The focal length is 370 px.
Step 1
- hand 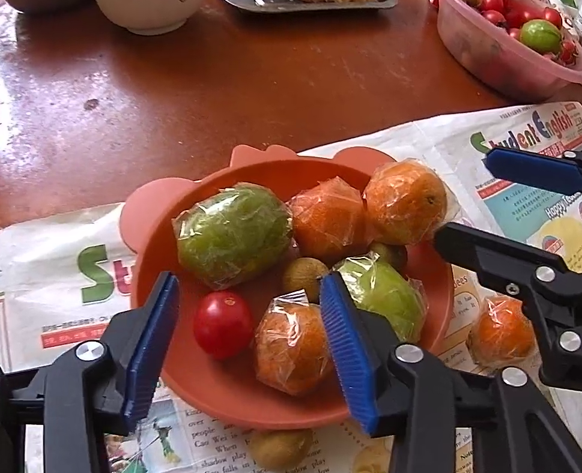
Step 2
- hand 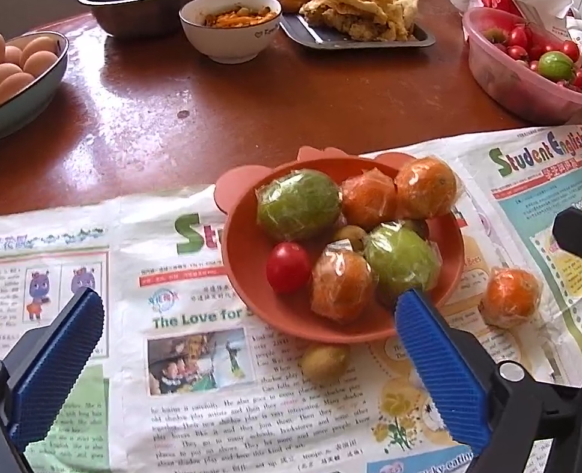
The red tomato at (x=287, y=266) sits 8 inches from the camera.
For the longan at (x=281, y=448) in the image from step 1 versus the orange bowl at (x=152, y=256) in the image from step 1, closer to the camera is the longan.
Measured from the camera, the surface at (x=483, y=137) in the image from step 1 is 11 inches away.
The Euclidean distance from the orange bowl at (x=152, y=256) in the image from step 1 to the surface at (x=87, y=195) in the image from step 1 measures 3 inches.
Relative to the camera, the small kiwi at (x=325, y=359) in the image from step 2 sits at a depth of 7 inches.
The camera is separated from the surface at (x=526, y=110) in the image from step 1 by 11 inches.
